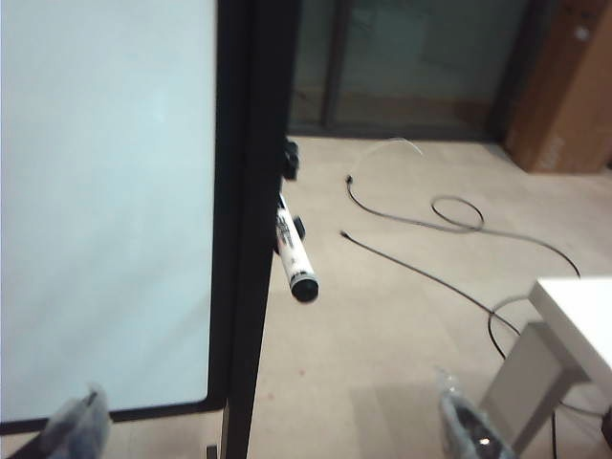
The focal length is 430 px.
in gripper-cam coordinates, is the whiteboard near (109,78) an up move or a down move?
Up
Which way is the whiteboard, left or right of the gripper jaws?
Left
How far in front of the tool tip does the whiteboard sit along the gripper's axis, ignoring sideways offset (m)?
0.145 m
